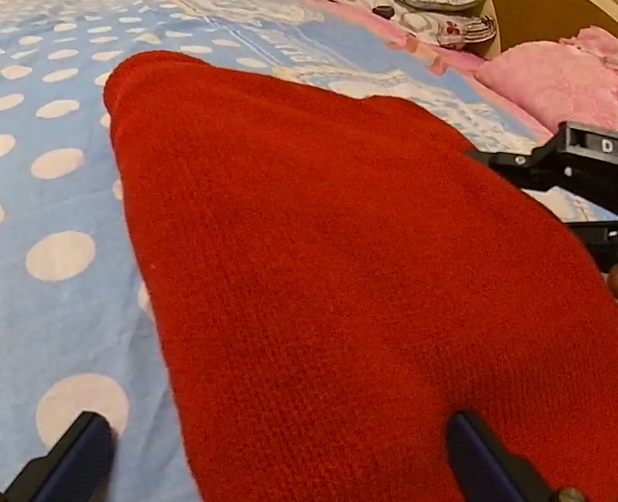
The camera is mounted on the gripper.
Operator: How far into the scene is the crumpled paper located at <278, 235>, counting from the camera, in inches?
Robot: There isn't a crumpled paper in this view.
